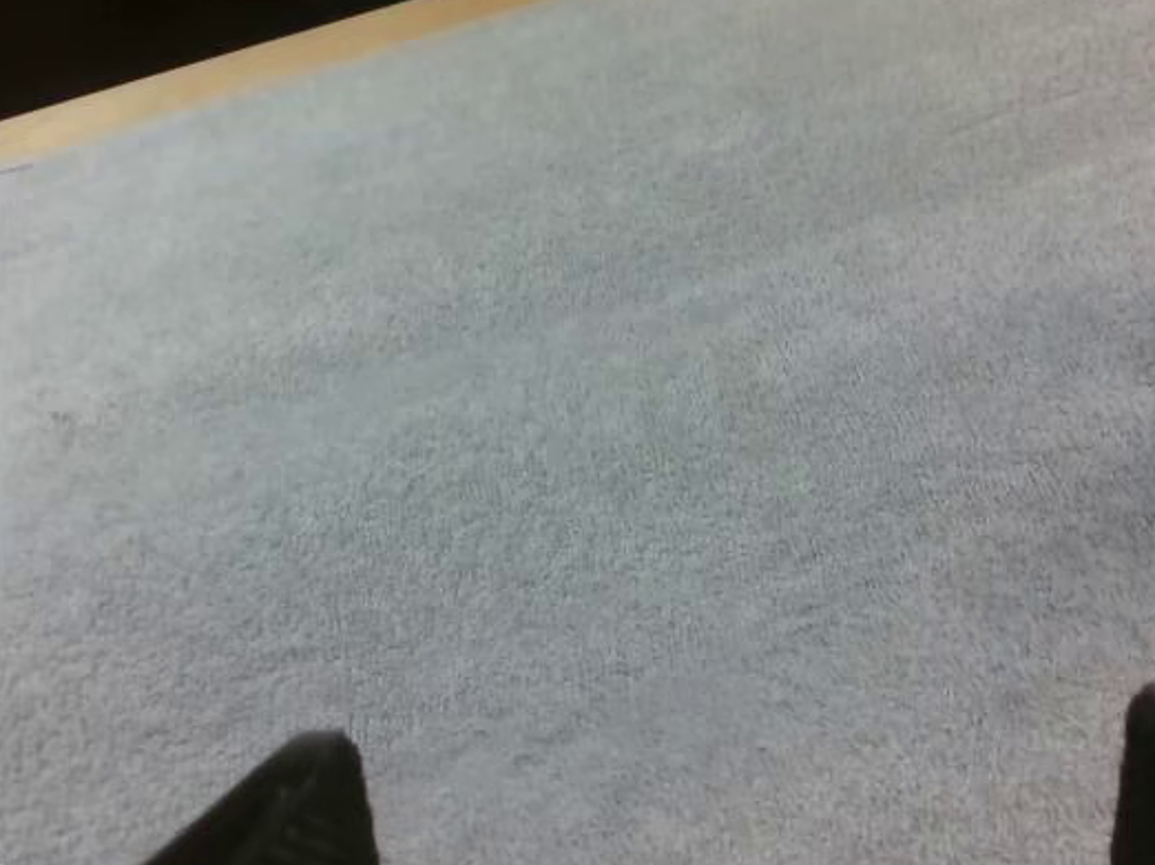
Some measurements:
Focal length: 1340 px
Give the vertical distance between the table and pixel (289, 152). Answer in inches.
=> It's 0.0 inches up.
